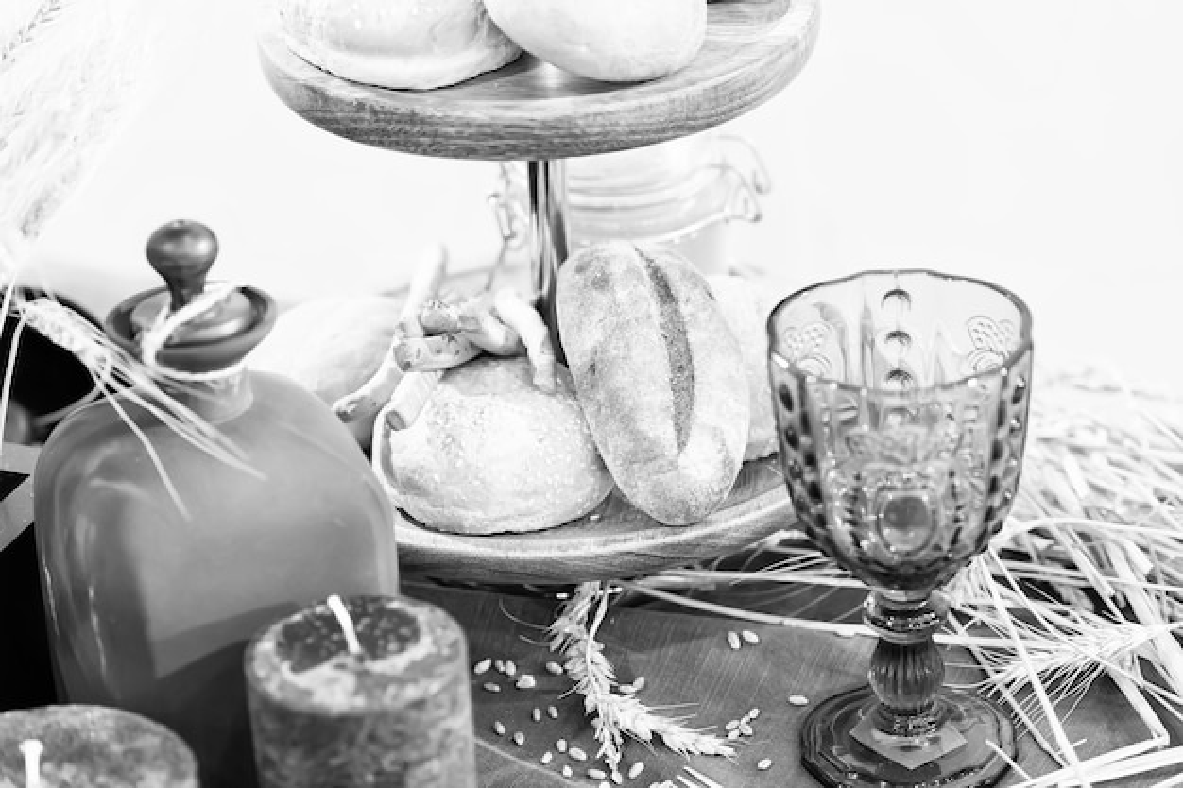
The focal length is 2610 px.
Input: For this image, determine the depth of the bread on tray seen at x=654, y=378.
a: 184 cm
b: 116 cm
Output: b
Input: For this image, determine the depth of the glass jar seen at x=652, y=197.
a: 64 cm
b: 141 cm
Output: b
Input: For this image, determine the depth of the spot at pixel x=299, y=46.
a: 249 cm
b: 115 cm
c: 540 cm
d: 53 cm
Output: b
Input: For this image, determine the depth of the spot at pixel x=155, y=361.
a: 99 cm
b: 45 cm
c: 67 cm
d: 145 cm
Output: a
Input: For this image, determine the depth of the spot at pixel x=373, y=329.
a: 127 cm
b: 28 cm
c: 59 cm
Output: a
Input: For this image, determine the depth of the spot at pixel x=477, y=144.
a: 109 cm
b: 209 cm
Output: a
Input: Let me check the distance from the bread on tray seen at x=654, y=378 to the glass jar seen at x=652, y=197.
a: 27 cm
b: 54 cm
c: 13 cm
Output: a
